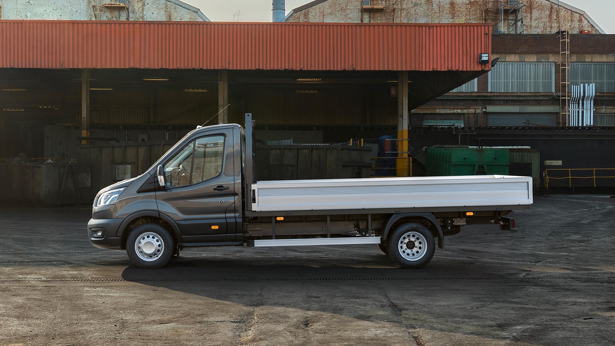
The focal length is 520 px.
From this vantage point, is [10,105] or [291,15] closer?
[10,105]

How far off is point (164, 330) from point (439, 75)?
22893 millimetres

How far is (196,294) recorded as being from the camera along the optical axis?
684cm

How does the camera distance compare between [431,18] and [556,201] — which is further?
[431,18]

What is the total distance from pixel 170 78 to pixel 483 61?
17.0 m

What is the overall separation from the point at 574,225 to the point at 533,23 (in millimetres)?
35163

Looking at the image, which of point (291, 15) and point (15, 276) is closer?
point (15, 276)

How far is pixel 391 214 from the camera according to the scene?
8.53m

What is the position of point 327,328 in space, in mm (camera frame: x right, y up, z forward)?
(206, -1571, 5312)

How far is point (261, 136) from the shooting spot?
35250 millimetres

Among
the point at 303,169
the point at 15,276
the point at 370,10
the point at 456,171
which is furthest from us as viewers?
the point at 370,10

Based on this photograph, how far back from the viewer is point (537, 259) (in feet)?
32.2

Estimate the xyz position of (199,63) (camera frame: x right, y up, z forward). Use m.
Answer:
(-4.45, 4.52, 21.62)

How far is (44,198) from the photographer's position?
67.3ft

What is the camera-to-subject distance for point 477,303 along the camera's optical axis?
6320 mm

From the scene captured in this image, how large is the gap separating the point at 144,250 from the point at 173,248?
1.66 ft

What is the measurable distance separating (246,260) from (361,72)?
1960 centimetres

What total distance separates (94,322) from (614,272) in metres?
7.70

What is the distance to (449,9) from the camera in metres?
44.7

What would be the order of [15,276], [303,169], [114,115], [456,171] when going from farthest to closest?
[114,115]
[456,171]
[303,169]
[15,276]

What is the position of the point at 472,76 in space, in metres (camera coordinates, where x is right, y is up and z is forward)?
(7.21, 4.23, 22.92)

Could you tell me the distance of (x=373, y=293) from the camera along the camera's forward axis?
685cm

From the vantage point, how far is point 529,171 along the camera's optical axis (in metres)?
27.0
